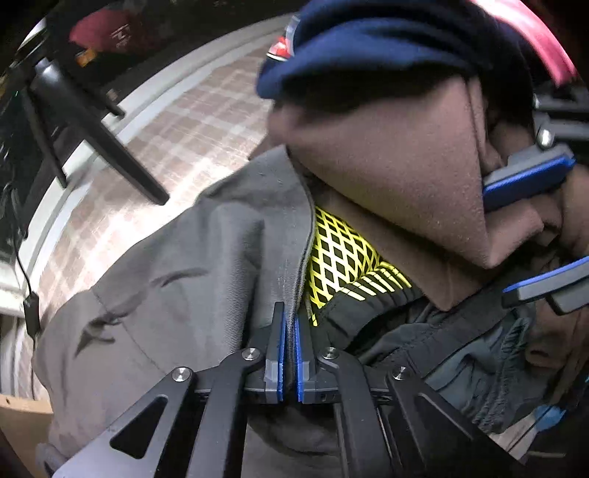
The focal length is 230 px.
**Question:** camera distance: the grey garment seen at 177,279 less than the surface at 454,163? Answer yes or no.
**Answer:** no

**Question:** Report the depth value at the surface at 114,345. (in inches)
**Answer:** The camera is 4.9 inches from the surface at 114,345.

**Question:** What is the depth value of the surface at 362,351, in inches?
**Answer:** The camera is 4.6 inches from the surface at 362,351.

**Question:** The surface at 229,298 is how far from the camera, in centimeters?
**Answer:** Maybe 11.4 centimeters.

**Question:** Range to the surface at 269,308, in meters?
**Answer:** It's about 0.117 meters away.

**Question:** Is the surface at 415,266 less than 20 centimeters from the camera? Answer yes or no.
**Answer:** yes

